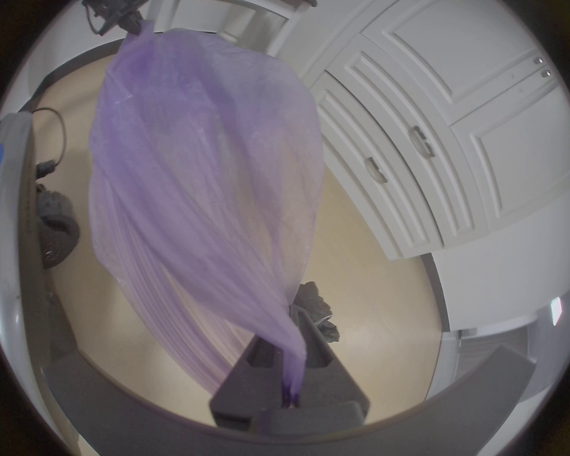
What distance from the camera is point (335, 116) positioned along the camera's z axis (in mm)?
468

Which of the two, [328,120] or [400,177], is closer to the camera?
[400,177]

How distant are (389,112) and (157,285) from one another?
0.73 meters

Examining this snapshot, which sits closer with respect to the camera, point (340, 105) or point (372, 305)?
point (340, 105)

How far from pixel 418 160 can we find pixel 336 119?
0.31 metres

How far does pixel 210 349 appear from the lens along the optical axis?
0.22 metres

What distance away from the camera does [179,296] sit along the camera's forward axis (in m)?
0.23

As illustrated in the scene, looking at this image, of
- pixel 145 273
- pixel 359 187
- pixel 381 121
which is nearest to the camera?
pixel 145 273

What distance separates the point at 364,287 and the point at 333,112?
2.116 feet

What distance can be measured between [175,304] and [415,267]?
4.154 feet

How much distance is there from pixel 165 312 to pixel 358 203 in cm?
70.5

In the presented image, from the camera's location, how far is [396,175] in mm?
444

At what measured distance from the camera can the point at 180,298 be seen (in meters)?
0.23

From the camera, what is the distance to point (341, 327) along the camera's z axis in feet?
1.29

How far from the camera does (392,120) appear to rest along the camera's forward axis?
0.35 m

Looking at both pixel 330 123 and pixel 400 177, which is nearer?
pixel 400 177

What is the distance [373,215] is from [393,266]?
1.002ft

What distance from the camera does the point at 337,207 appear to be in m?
0.56

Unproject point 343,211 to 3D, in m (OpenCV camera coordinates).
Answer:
(0.223, -0.066, 0.566)

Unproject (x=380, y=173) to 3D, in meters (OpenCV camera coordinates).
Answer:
(0.337, -0.192, 0.472)

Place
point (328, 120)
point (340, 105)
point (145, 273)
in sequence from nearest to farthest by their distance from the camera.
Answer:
point (145, 273) < point (340, 105) < point (328, 120)

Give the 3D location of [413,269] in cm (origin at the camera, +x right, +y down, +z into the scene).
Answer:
(84.5, 27.0, 81.4)

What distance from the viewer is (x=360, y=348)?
0.41 meters
